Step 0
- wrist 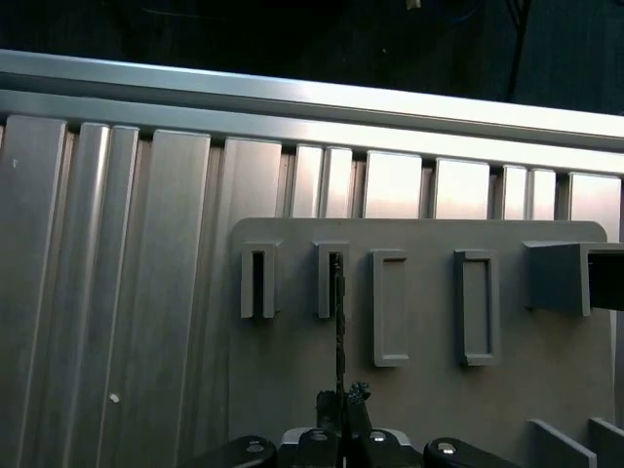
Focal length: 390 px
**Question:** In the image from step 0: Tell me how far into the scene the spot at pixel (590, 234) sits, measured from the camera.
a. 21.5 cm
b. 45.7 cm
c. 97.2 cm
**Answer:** a

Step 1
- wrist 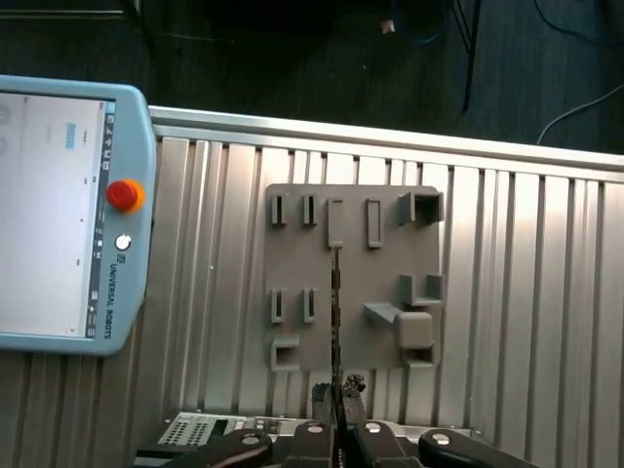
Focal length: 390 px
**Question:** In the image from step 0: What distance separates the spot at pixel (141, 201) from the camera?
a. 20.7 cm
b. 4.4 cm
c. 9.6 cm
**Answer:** a

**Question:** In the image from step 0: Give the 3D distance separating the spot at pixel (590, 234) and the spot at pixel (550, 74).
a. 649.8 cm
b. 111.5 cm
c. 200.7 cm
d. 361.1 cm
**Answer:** b

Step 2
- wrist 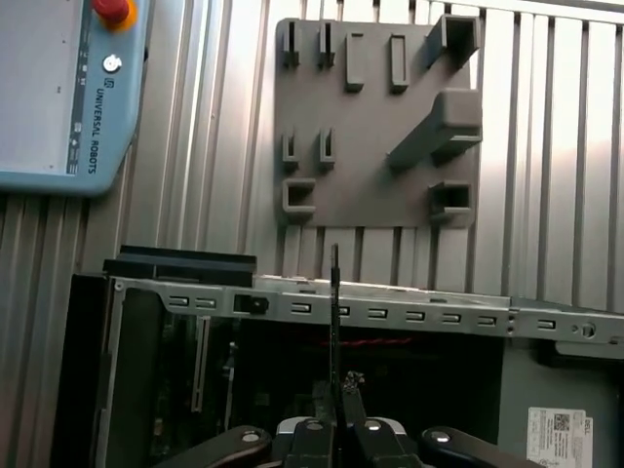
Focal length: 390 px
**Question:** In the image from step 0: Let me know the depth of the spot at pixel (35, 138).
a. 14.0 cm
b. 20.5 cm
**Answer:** b

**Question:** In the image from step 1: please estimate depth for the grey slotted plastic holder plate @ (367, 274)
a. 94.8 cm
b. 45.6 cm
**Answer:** b

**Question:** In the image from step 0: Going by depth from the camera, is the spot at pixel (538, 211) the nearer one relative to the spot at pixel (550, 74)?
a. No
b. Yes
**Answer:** b

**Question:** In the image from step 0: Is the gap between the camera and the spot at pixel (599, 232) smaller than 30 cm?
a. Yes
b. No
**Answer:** a

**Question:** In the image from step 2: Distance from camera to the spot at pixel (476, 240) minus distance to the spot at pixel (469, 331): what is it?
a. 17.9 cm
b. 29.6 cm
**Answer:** a

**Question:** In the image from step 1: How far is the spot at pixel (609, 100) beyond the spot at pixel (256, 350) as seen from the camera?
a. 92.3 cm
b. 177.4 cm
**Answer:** a

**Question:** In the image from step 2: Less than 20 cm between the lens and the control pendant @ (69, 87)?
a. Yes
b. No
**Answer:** b

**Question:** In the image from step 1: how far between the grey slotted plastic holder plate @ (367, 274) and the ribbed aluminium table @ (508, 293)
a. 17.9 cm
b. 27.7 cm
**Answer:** a

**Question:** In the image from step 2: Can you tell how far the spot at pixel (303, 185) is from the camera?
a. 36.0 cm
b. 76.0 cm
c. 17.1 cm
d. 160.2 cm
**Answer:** a

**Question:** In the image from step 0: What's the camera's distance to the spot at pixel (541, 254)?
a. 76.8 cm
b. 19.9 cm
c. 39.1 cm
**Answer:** b

